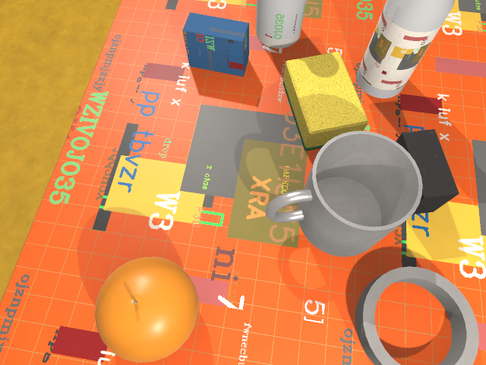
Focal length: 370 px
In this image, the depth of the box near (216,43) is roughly 40.7 centimetres.
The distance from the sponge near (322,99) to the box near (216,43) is 13.1 centimetres.
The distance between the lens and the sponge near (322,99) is 38.7 centimetres.
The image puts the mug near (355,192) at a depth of 38.3 centimetres.
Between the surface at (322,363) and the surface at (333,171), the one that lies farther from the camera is the surface at (333,171).
